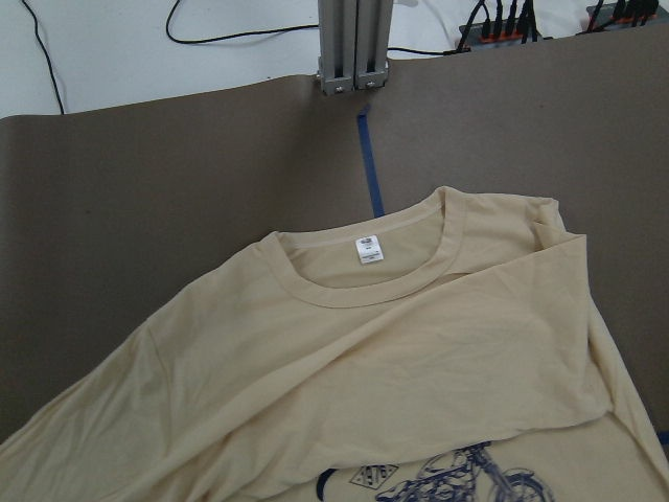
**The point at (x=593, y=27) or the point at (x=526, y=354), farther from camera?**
the point at (x=593, y=27)

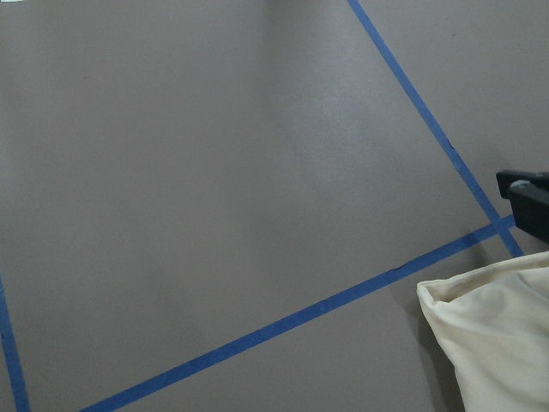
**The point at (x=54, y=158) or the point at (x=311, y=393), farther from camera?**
the point at (x=54, y=158)

